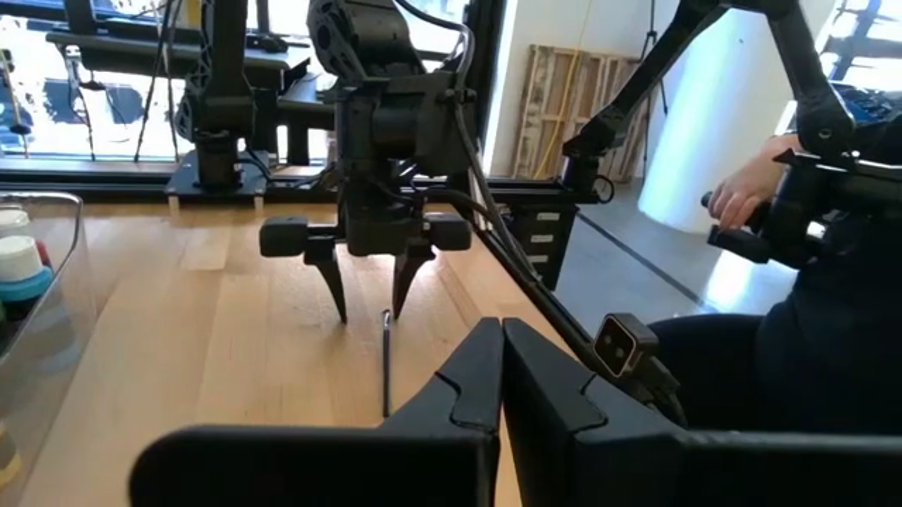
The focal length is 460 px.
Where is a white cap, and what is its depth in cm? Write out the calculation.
Position in the image: (20, 255)
Edges: (21, 235), (21, 280)
Apparent span = 280 − 235 = 45 px
Actual span ≈ 3.1 cm
Depth = focal length × actual span / apparent span = 460 × 3.1 / 45 = 31.7 cm
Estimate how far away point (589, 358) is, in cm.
43.7
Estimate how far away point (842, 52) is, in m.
3.454
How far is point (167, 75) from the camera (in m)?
0.928
